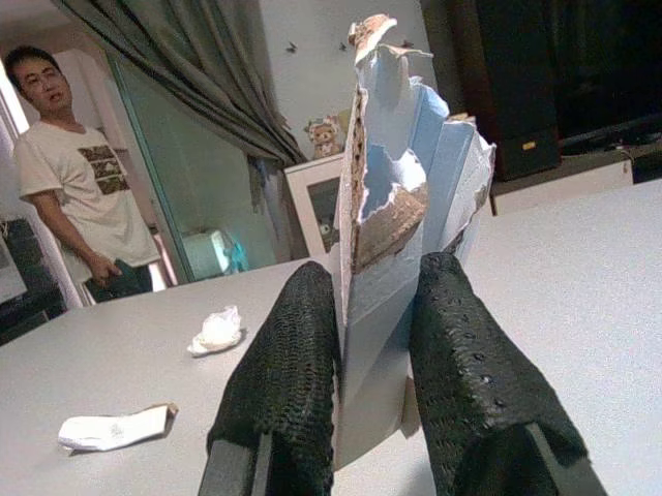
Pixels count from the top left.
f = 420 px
From where the picture was taken, the surface at (617, 285) is about 15.0 inches away.
The surface at (501, 332) is at a depth of 2.6 inches.
Measured from the camera, the surface at (417, 336) is 3.0 inches away.
In camera coordinates, the surface at (374, 383) has a depth of 3.3 inches.
Along the camera's viewing axis, the surface at (313, 311) is 2.8 inches out.
